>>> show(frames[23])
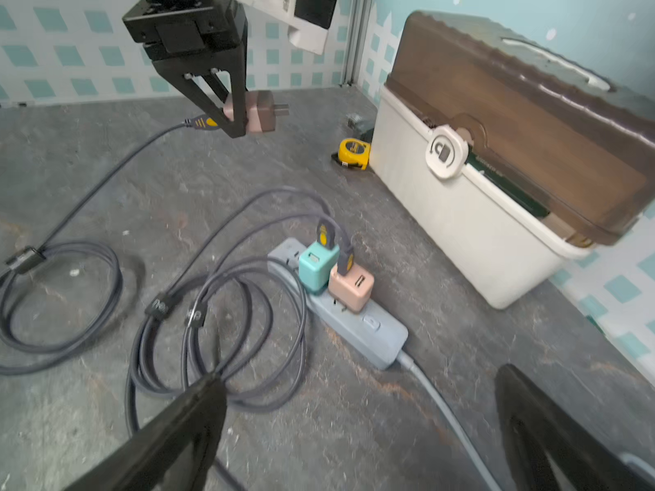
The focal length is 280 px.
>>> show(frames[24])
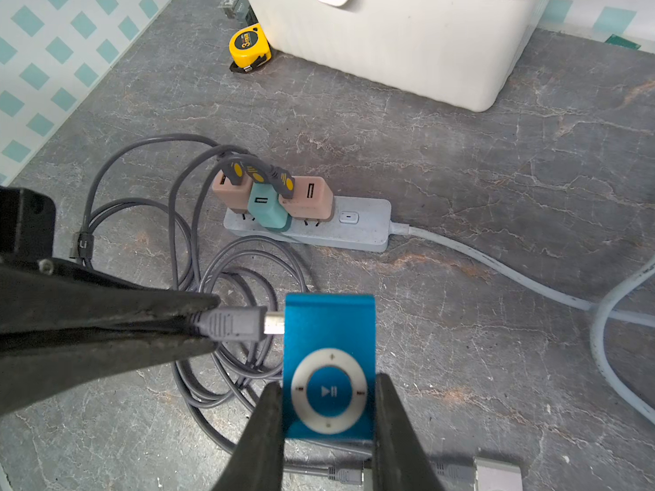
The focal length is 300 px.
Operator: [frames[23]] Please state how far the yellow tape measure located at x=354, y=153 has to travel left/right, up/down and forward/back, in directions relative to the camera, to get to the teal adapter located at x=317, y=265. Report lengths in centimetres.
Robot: 3.6 to the left, then 16.1 down, then 21.2 back
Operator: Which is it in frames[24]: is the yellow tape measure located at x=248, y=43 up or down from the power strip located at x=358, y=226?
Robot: up
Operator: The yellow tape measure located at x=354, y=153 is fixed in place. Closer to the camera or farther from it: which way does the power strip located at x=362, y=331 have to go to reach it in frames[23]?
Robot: farther
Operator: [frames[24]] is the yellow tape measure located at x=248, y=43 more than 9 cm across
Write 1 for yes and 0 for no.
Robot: 0
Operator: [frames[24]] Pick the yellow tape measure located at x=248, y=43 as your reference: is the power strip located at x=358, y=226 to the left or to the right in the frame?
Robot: right
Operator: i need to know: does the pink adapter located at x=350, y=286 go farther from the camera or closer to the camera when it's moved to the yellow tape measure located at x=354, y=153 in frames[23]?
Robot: farther
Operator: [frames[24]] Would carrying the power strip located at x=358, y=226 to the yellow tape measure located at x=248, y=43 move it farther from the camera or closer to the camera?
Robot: farther
